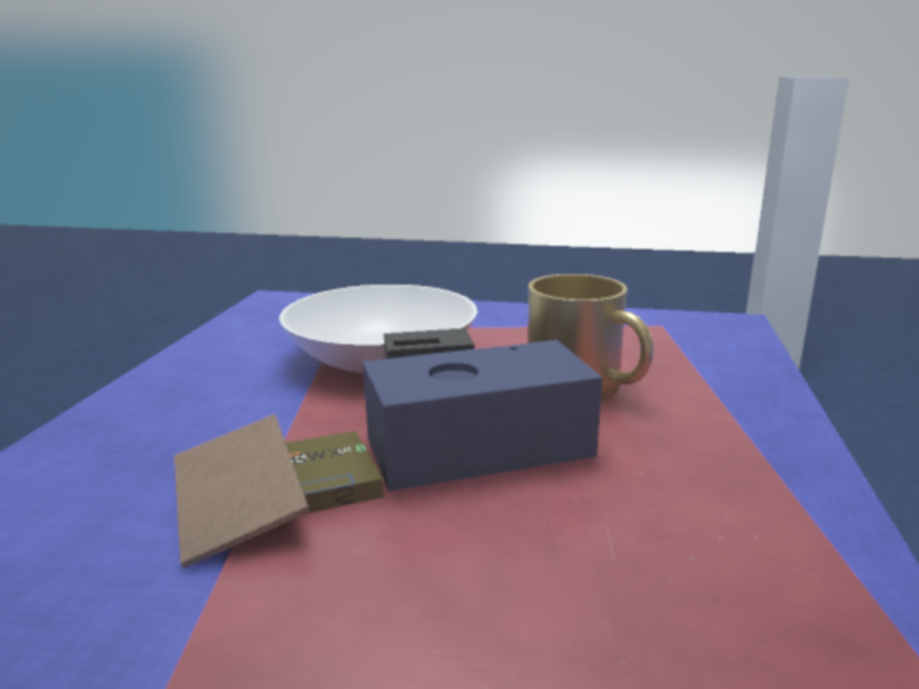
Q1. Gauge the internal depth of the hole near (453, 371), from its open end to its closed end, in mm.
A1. 6

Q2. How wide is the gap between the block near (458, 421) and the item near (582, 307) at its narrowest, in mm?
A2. 20

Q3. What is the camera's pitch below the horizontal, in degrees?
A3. 20

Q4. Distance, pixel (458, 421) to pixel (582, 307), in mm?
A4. 155

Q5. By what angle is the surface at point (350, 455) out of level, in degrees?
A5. 0

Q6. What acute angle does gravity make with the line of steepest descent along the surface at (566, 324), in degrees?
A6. 0

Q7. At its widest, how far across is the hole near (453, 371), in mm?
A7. 34

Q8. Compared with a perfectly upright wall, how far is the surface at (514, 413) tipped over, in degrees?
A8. 0

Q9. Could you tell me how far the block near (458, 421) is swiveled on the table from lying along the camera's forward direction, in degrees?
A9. 74

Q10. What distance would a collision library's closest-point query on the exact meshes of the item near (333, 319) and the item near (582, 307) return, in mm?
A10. 53

